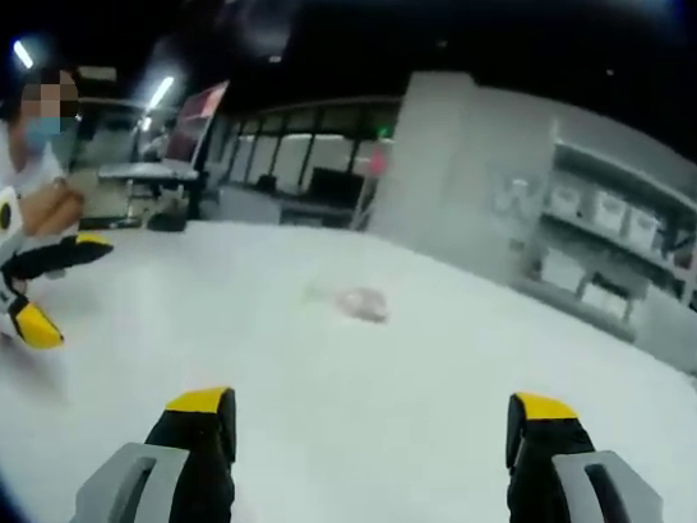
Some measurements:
Find the depth of the bag @ (360, 301). No need to be exact. Answer: About 0.4 m.
Find the depth of point (435, 140). No need to be exact. Answer: About 2.5 m.
Find the depth of point (356, 103). No need to be exact. Answer: About 3.6 m.
Find the depth of point (525, 103). No need to be exact. Answer: About 2.1 m.
Find the depth of point (213, 209). No need to be exact. Answer: About 2.6 m.
Find the depth of point (522, 107). No need to be exact. Answer: About 2.1 m.
am i right that point (404, 389) is further from camera than point (326, 462)
(Y/N) Answer: Y.
